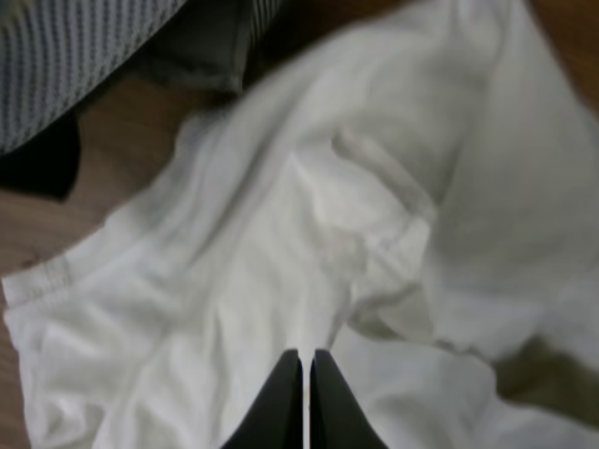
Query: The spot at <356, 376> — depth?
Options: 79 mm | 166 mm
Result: 166 mm
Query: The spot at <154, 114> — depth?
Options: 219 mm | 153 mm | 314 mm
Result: 153 mm
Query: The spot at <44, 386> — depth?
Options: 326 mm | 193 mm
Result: 193 mm
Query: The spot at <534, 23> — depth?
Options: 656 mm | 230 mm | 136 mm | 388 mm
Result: 136 mm
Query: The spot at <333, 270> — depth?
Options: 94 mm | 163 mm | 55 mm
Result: 163 mm
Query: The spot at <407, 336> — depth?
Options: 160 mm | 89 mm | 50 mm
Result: 160 mm
